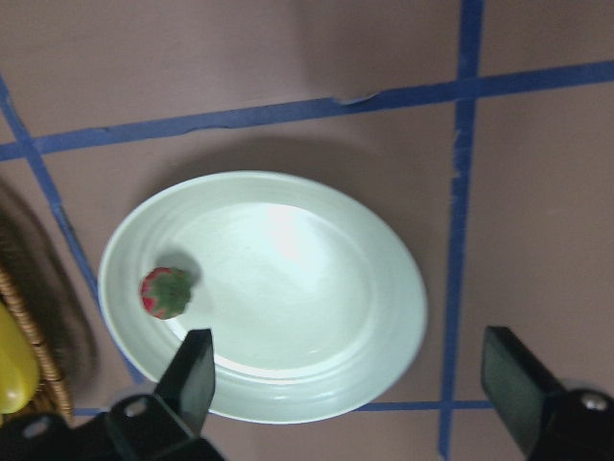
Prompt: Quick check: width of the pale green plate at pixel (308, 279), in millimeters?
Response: 193 mm.

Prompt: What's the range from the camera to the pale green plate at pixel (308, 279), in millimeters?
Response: 275 mm.

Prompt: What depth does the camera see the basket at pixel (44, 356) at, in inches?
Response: 11.2 in.

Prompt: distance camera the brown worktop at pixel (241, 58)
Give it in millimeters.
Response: 215 mm.

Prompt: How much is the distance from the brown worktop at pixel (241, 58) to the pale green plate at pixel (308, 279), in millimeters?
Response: 132 mm.

